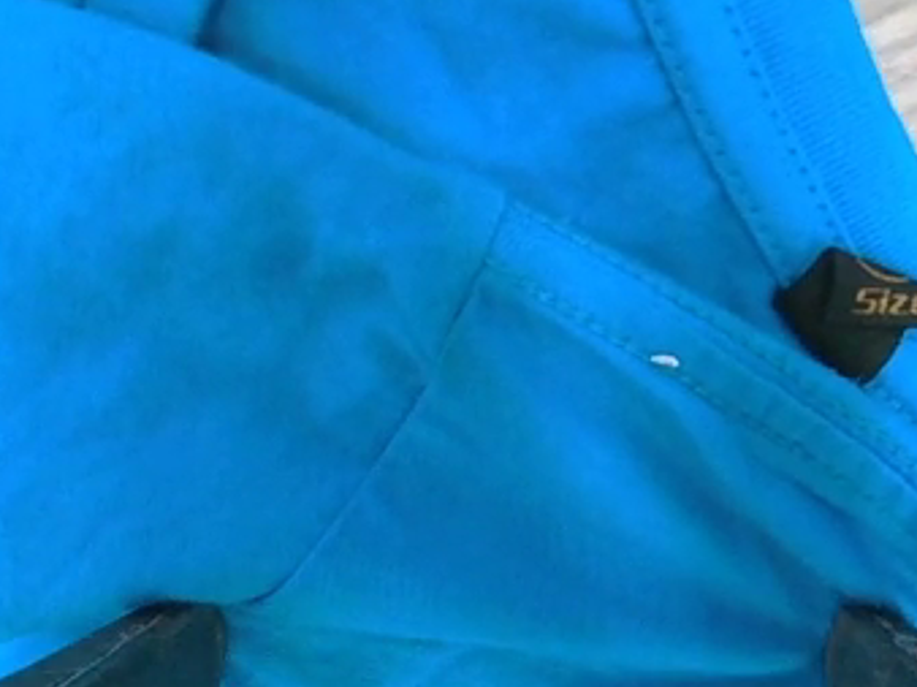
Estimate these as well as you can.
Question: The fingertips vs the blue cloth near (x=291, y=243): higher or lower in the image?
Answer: lower

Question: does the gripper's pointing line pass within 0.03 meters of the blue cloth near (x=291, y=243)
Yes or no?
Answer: no

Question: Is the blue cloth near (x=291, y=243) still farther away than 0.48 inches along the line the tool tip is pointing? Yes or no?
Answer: yes

